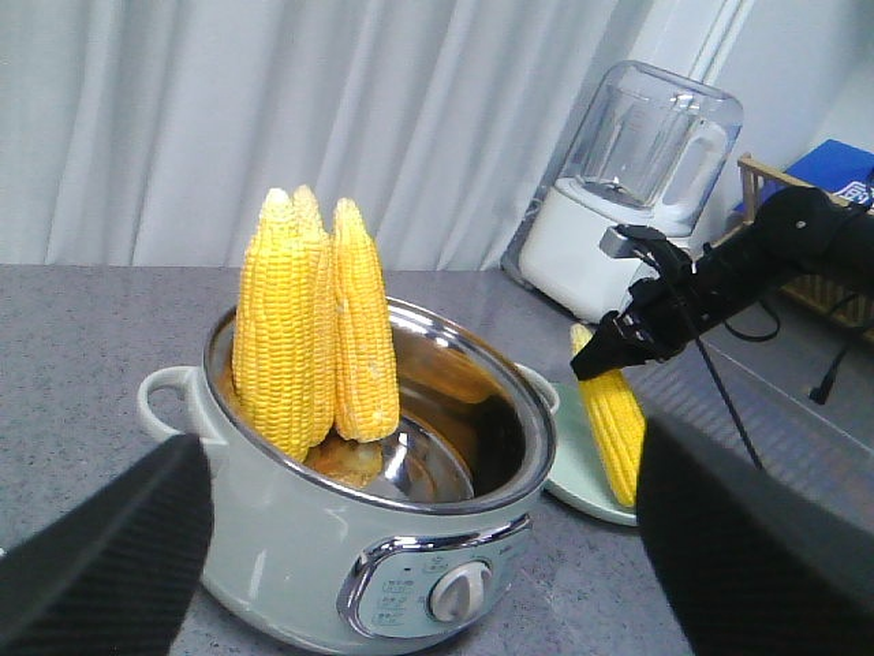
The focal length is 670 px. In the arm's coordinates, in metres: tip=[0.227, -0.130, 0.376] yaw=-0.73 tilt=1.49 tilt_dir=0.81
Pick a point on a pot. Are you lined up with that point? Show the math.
Pot: pixel (384, 566)
Spot straight below the gripper: below the image
Gap right in the image ≈ 0.048 m
Gap up in the image ≈ 0.153 m
Image right, in the arm's axes = (cos(yaw), sin(yaw)) = (cos(-0.73), sin(-0.73)) = (0.745, -0.667)
Image up, in the arm's axes = (-sin(yaw), cos(yaw)) = (0.667, 0.745)
Move = gap right * image right + gap up * image up = 0.048 * (0.745, -0.667) + 0.153 * (0.667, 0.745) = (0.138, 0.082) m
Goal = tip + move = (0.227, -0.130) + (0.138, 0.082) = (0.365, -0.048) m
Distance to move = sqrt(0.138^2 + 0.082^2) = 0.161 m
Lined up (within 0.02 m)? 0.161 >= 0.02, so no
